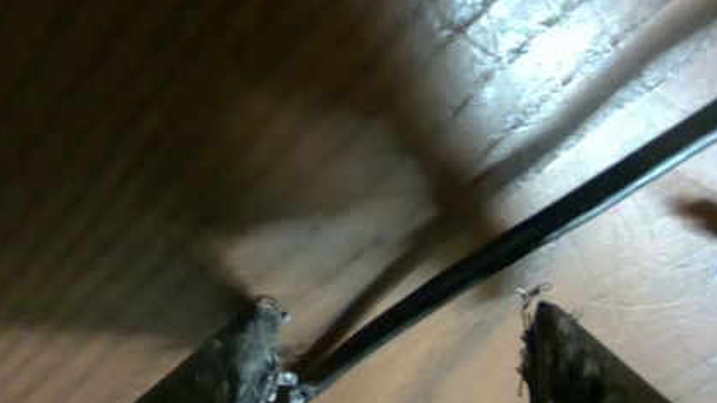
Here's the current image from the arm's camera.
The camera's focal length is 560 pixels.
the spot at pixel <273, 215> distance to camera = 8.2 cm
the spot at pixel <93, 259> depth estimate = 8.3 cm
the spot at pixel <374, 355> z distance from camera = 10.8 cm
